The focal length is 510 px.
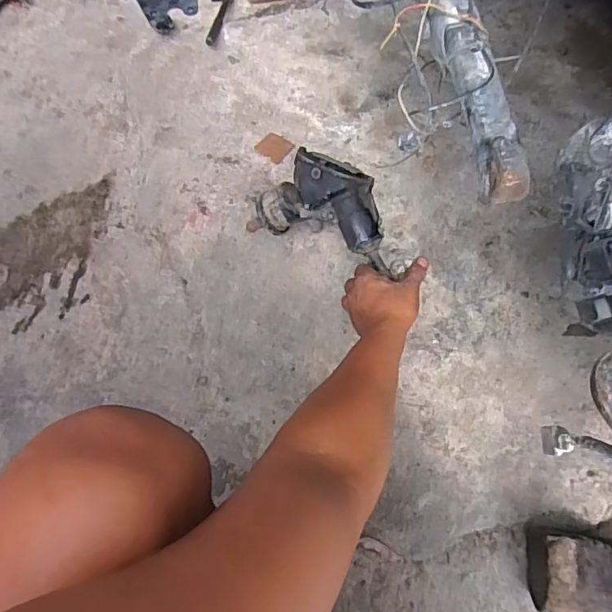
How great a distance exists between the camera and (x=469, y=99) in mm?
476

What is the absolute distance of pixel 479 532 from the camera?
0.635 m

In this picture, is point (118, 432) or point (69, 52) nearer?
point (118, 432)

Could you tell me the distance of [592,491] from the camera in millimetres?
637

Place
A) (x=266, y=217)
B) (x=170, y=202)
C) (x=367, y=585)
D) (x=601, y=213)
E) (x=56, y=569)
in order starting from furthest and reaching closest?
(x=170, y=202)
(x=266, y=217)
(x=367, y=585)
(x=601, y=213)
(x=56, y=569)

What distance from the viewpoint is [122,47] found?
1019 mm

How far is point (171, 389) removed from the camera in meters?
0.712

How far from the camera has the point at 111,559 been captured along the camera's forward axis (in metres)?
0.232

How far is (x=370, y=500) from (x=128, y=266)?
577 millimetres

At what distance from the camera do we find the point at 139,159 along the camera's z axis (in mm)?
879

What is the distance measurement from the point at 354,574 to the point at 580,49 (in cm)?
100.2

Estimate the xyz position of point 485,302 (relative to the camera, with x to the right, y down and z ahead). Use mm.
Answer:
(264, -5, 747)

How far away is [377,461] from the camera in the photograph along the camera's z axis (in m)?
0.387

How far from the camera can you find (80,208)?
2.783 feet

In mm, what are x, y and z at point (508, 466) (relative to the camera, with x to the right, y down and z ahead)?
(256, 203, 643)

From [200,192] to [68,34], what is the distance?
54.1cm

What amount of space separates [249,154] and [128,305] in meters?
0.317

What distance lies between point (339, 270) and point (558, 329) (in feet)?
1.065

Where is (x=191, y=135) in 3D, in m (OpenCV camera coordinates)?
(-0.194, -0.289, 0.859)

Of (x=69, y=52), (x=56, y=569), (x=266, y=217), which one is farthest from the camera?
(x=69, y=52)

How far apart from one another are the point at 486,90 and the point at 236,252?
41.6 centimetres

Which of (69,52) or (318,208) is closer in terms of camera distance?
(318,208)

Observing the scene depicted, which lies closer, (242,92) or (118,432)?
(118,432)
